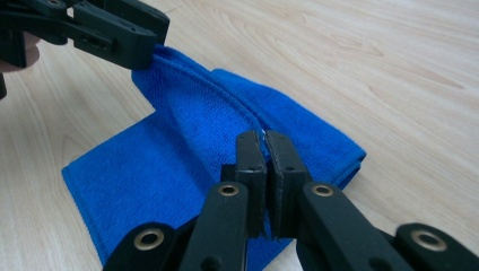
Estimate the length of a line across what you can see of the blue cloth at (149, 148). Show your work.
Real span ≈ 17.7 cm
Endpoints: (63, 176), (295, 103)
Apparent span = √((295 − 63)² + (176 − 103)²) = 243 px
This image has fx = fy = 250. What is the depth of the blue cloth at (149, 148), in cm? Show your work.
Depth = focal length × real span / apparent span = 250 × 17.7 / 243 = 18.2 cm
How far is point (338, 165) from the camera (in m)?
0.14
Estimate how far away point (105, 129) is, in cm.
22.2
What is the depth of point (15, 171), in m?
0.20
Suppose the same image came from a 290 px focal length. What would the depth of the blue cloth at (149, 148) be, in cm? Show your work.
Depth = focal length × real span / apparent span = 290 × 17.7 / 243 = 21.1 cm
